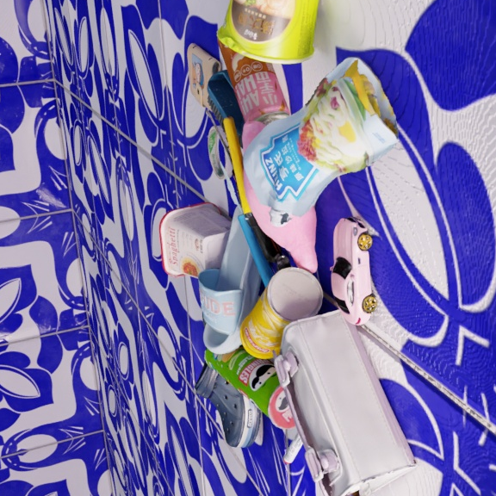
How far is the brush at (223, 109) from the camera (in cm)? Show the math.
Edges: (215, 72), (238, 140)
Real span across the line of sight ≈ 10.0 cm
Span in pixels = √((238 - 215)² + (140 - 72)²) = 72 px
Focal length ≈ 790 px
Depth = focal length × real span / span in pixels = 790 × 10.0 / 72 = 109.7 cm
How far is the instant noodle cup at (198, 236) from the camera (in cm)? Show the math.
Edges: (195, 204), (194, 278)
Real span across the line of sight ≈ 11.9 cm
Span in pixels = √((195 - 194)² + (278 - 204)²) = 74 px
Depth = focal length × real span / span in pixels = 790 × 11.9 / 74 = 127.0 cm
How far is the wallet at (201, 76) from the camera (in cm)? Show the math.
Edges: (202, 48), (207, 109)
Real span across the line of sight ≈ 9.6 cm
Span in pixels = √((207 - 202)² + (109 - 48)²) = 61 px
Depth = focal length × real span / span in pixels = 790 × 9.6 / 61 = 124.3 cm
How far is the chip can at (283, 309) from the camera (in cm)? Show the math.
Edges: (311, 273), (254, 357)
Real span across the line of sight ≈ 13.3 cm
Span in pixels = √((311 - 254)² + (357 - 273)²) = 102 px
Depth = focal length × real span / span in pixels = 790 × 13.3 / 102 = 103.0 cm
